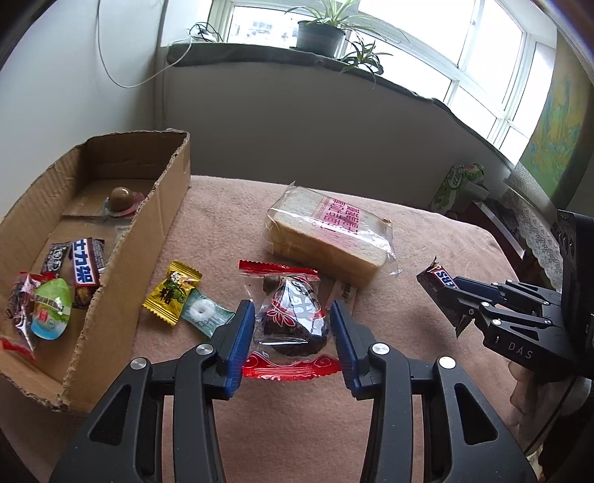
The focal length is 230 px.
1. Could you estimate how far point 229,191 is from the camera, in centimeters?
25.0 centimeters
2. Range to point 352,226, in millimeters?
193 millimeters
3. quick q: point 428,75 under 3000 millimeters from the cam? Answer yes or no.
yes
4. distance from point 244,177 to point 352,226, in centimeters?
61.6 centimeters
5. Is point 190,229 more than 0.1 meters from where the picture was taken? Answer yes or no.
yes
